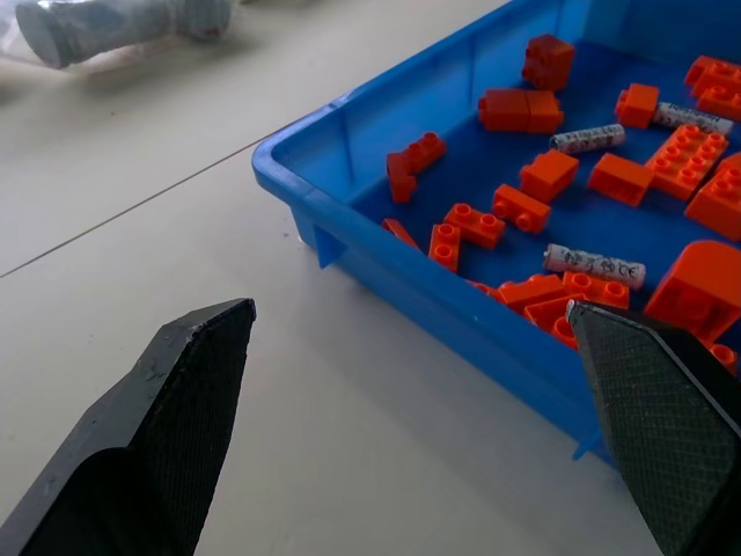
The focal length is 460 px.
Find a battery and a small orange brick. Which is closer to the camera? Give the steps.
Battery: at (559, 257), depth ≈ 22.1 cm
Small orange brick: at (618, 178), depth ≈ 25.1 cm
Depths: 22.1 < 25.1
Answer: battery
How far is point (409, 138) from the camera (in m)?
0.28
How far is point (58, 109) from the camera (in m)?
0.34
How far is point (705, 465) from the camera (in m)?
0.06
